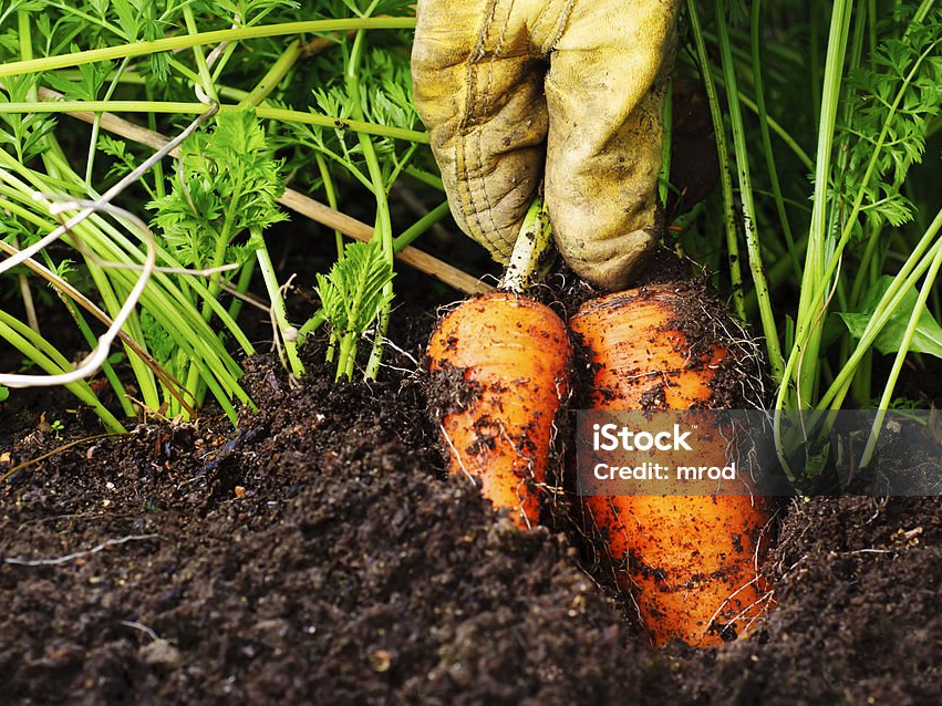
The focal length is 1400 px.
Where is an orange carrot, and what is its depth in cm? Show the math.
Position in the image: (671, 531)
Edge pixels: (630, 290), (708, 644)
Apparent size = √((708 − 630)² + (644 − 290)²) = 362 px
Physical size ≈ 10.4 cm
Distance = focal length × physical size / apparent size = 1400 × 10.4 / 362 = 40.2 cm
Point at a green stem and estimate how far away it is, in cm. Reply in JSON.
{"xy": [745, 190], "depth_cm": 42.3}
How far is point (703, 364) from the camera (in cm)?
40.8
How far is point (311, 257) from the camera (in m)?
0.55
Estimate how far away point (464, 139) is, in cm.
41.4
